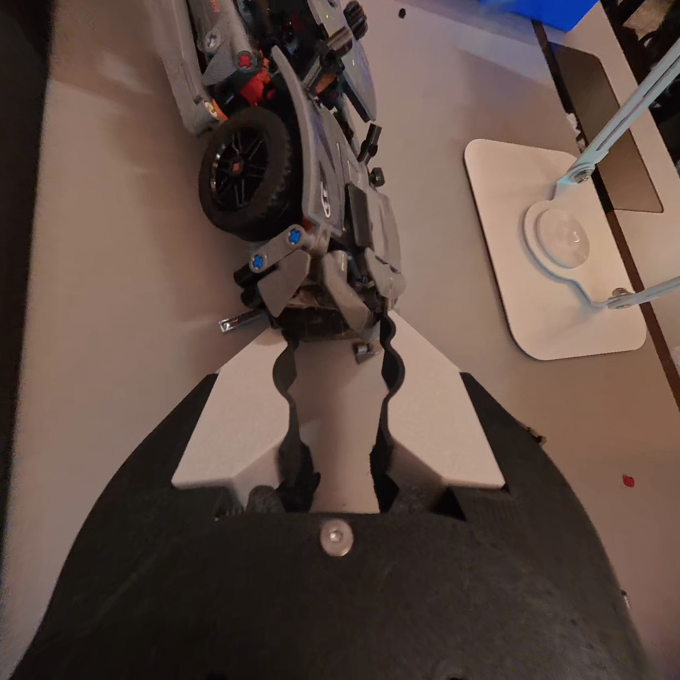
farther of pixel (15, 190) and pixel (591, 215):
pixel (591, 215)
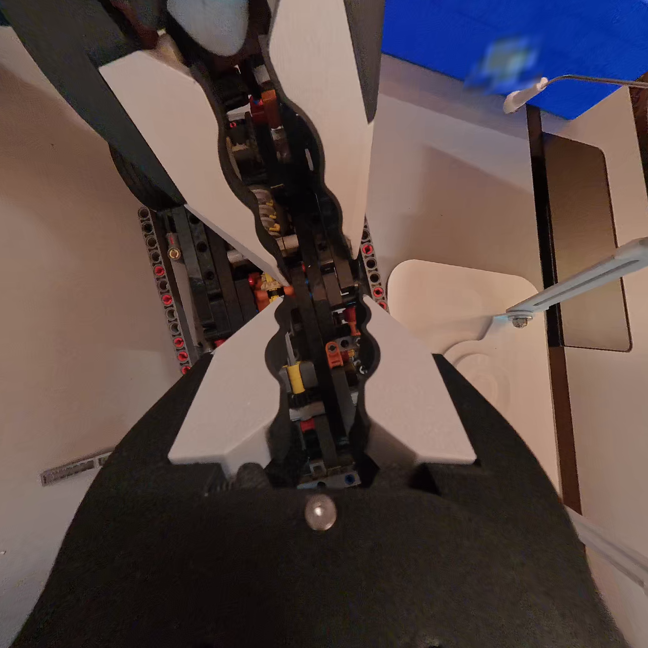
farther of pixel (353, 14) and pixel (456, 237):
pixel (456, 237)
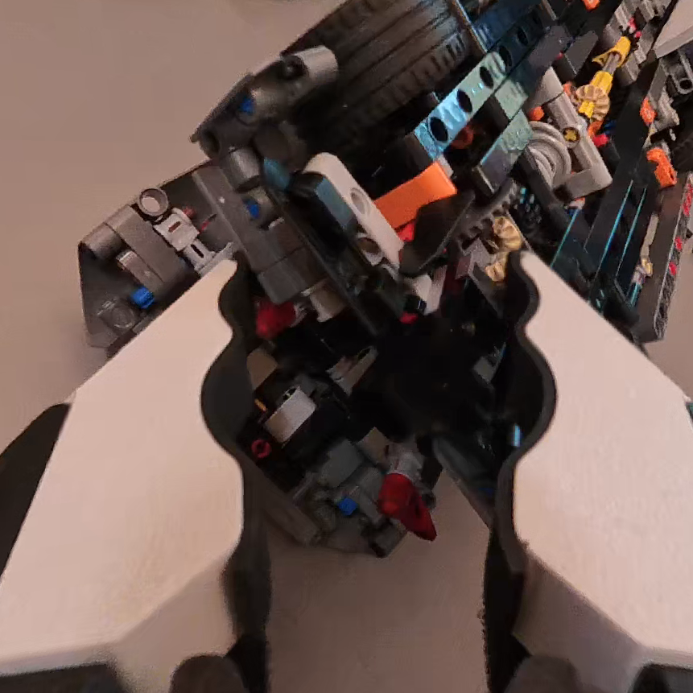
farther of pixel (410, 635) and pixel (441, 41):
pixel (410, 635)
